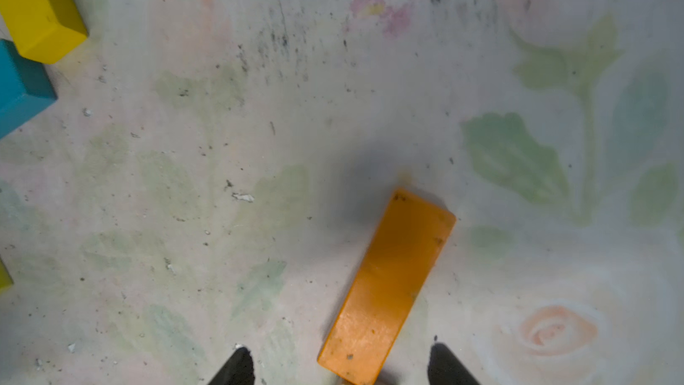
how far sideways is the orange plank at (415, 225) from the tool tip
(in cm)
3.4 centimeters right.
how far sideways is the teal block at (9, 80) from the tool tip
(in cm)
17.0 centimeters left.
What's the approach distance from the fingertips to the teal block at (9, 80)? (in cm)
Around 9.3 centimeters.
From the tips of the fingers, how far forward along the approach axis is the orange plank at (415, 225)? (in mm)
Around 41 millimeters.
